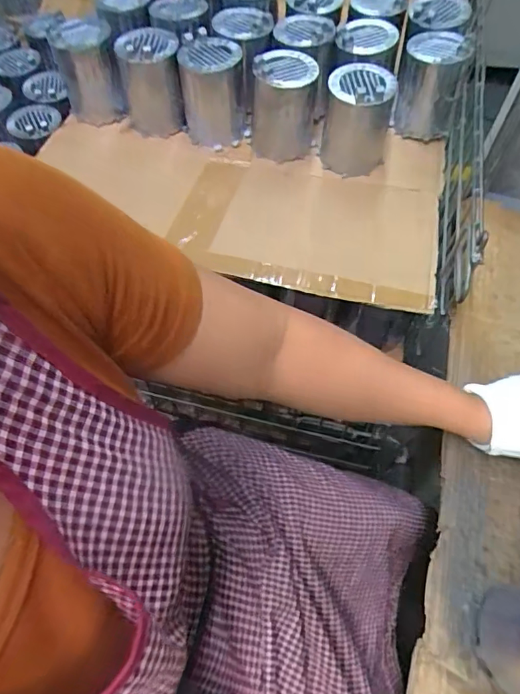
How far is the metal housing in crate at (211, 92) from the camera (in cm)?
71.4
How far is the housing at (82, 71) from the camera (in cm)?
71.9
